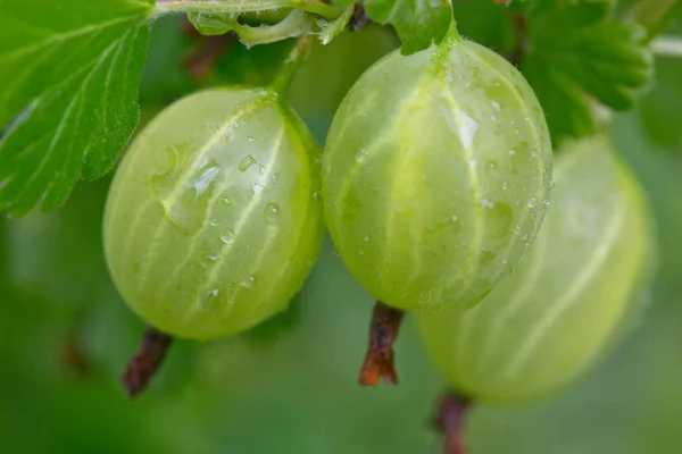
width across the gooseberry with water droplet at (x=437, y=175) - 1.6 centimeters.
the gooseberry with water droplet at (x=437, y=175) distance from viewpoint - 8.4 centimeters.
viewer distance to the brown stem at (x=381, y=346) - 9.2 centimeters.
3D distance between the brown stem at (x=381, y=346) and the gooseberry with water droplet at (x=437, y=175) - 1.5 centimeters.
